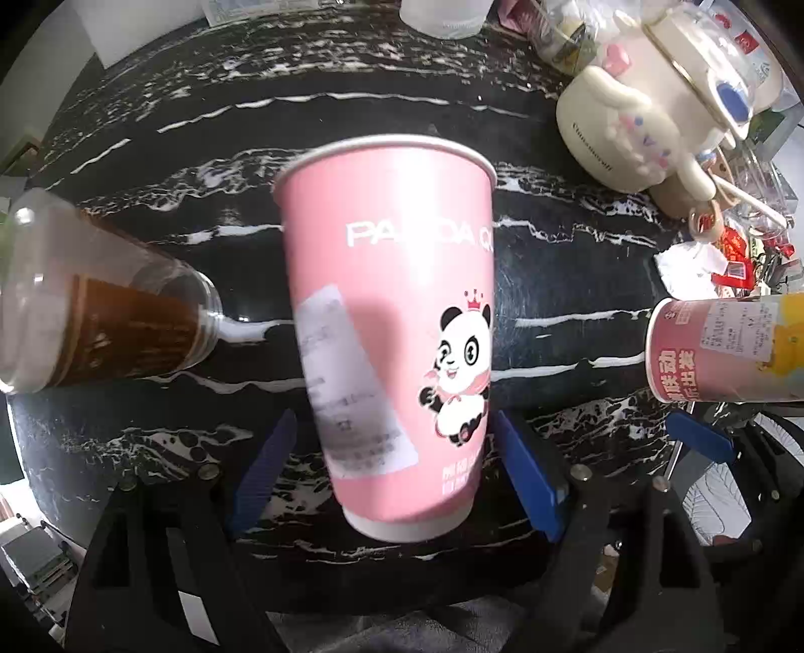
[request] How wide does the hand have to open to take the pink panda cup at 389,245? Reply in plain English.
[reply] The real width of the pink panda cup at 389,245 is roughly 61 millimeters.
[request] How much distance separates the camera from the pink panda cup at 389,245? Reply in plain English.
[reply] The picture puts the pink panda cup at 389,245 at a depth of 78 millimeters.
